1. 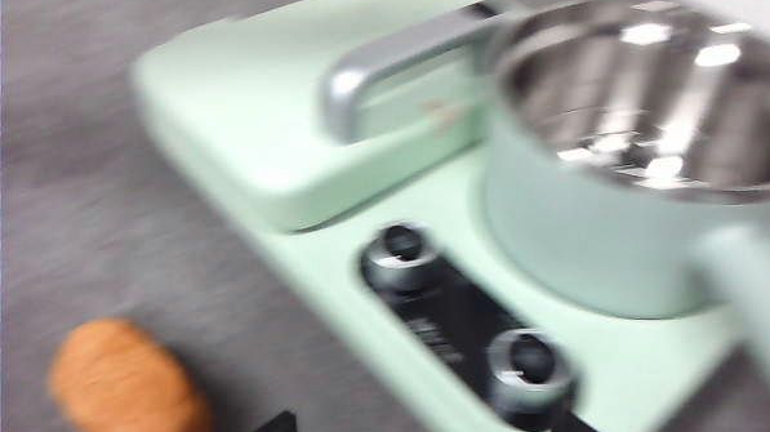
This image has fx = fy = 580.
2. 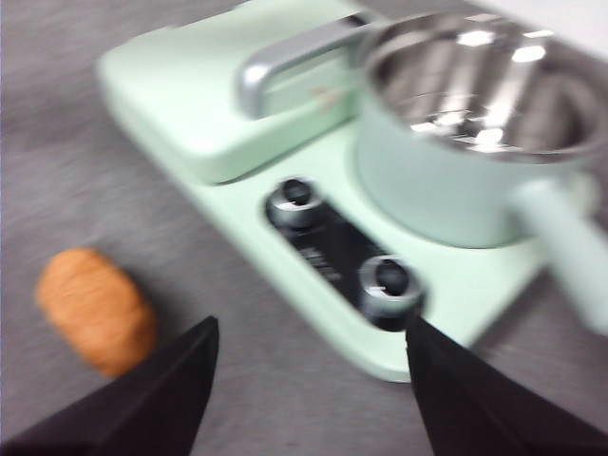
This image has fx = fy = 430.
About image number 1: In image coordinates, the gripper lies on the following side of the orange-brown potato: right.
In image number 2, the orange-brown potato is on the left.
